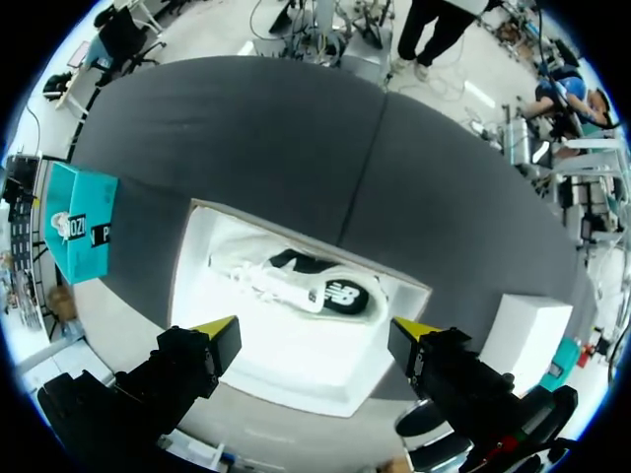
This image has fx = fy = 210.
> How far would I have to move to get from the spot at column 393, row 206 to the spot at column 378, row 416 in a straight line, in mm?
Straight line: 540 millimeters.
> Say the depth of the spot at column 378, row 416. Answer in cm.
Maybe 39.9 centimeters.
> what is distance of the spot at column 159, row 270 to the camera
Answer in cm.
Around 37.1 centimeters.
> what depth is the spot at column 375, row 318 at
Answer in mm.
265 millimeters or so.
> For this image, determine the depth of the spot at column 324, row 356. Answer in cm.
That's 37.8 centimeters.
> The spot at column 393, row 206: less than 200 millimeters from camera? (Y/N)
N.
